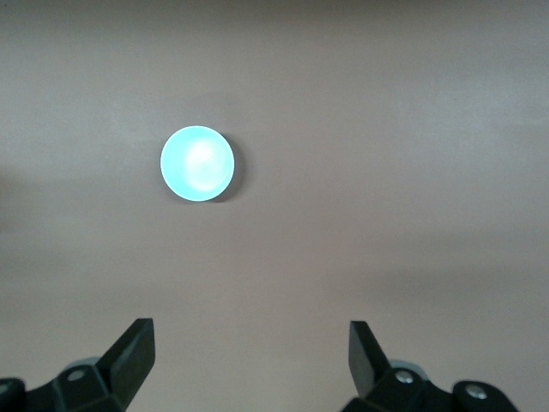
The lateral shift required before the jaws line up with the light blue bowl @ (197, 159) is 119 millimetres to the left.
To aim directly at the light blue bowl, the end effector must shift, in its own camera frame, up.
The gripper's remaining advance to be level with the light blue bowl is 413 millimetres.
